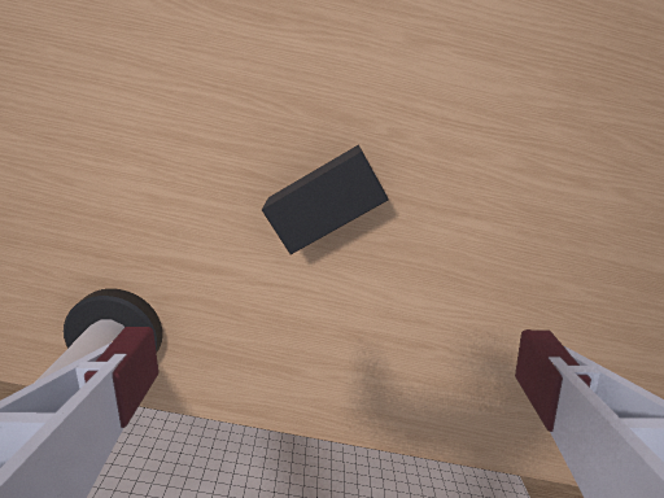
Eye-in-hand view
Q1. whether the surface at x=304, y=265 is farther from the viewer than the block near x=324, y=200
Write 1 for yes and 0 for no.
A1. 1

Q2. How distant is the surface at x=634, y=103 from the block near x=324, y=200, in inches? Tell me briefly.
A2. Measured point to point, the block near x=324, y=200 and the surface at x=634, y=103 are 11.1 in apart.

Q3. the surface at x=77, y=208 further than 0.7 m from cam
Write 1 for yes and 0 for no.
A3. 0

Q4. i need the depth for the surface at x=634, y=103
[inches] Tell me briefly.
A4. From the lens, the surface at x=634, y=103 is about 16.4 in away.

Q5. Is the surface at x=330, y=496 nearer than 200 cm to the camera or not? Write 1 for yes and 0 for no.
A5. 1

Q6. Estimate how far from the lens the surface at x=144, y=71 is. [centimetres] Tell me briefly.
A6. Along the camera's viewing axis, the surface at x=144, y=71 is 40.7 cm out.

